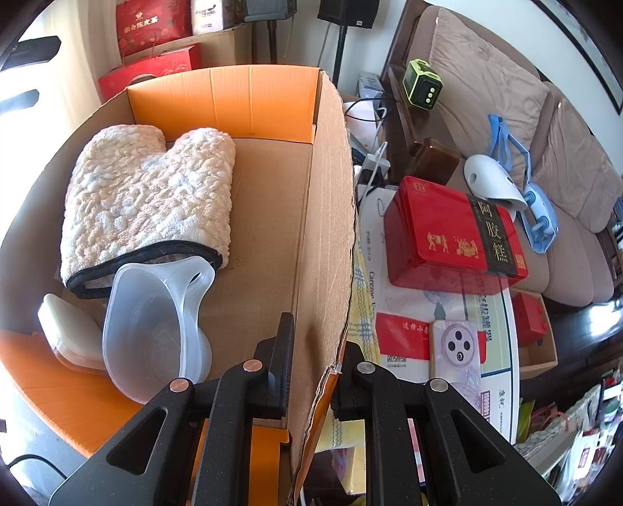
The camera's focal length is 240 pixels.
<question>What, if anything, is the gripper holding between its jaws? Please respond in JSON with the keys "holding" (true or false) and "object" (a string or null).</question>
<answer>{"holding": false, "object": null}</answer>
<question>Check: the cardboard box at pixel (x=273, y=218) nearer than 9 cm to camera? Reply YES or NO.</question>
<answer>NO</answer>
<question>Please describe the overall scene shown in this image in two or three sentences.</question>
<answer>The image shows a cluttered indoor room viewed from above a gripper with two black jaws. On the left is an open cardboard box with orange panels containing a fluffy cream-coloured mitt, a translucent plastic scoop or jug and a white object, while a red box and a phone-like object with a round camera module lie on a surface to its right. A sofa with cushions, further red boxes and assorted household items are visible in the background.</answer>
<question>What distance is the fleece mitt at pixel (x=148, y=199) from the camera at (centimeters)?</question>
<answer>about 15 cm</answer>
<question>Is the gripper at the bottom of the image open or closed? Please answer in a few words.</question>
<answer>The gripper is open.</answer>
